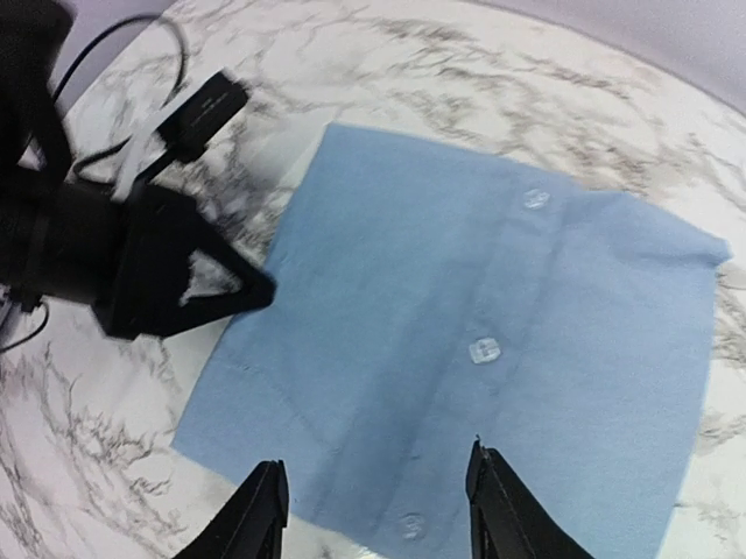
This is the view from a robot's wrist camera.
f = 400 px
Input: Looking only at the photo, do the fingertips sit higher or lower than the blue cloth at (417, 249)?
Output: The fingertips are lower in the photo.
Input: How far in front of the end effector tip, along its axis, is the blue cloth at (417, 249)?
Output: The blue cloth at (417, 249): 15.7 cm.
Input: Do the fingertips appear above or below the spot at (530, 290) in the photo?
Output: In the photo, the fingertips are below the spot at (530, 290).
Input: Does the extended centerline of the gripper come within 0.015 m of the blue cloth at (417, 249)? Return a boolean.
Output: False
